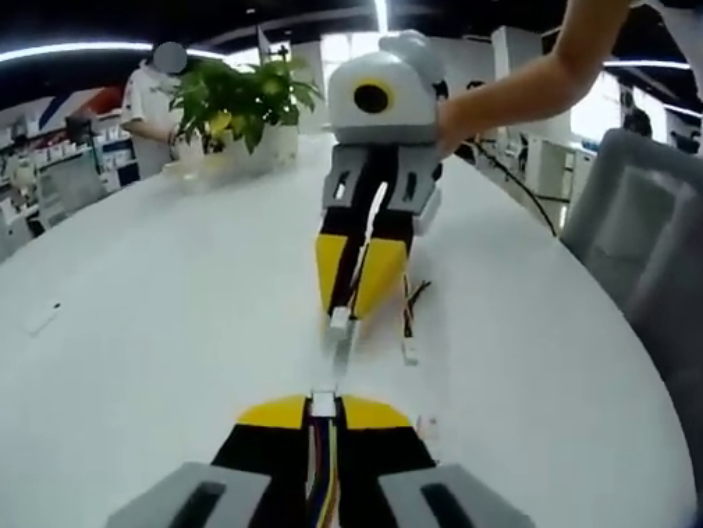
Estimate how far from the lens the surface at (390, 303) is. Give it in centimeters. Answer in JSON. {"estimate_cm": 22.2}
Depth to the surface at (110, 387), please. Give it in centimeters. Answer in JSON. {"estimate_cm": 13.6}
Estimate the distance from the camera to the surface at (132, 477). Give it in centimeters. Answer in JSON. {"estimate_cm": 8.8}
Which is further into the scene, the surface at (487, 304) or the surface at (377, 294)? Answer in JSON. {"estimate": "surface at (487, 304)"}
